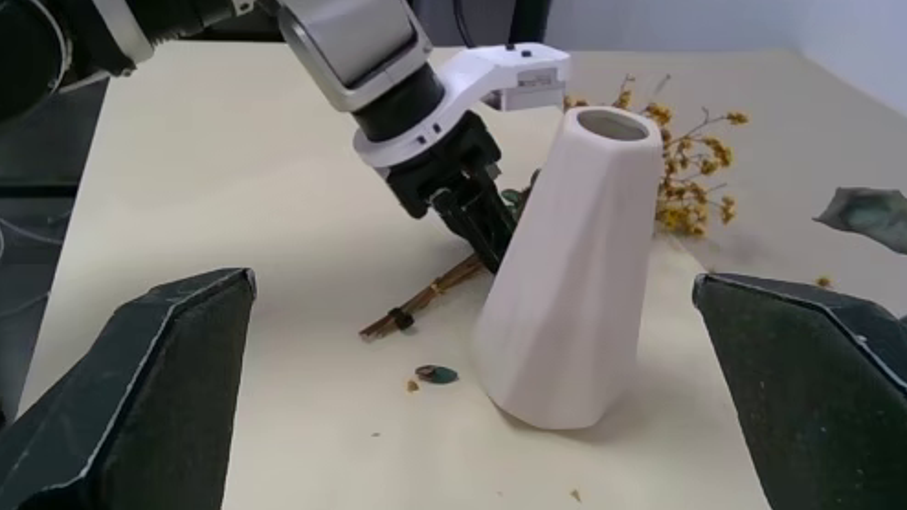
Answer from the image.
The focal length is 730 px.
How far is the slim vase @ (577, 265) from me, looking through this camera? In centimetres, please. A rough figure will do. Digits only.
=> 30
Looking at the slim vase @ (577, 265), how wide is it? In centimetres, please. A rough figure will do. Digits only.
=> 6
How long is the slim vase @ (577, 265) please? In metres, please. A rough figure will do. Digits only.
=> 0.15
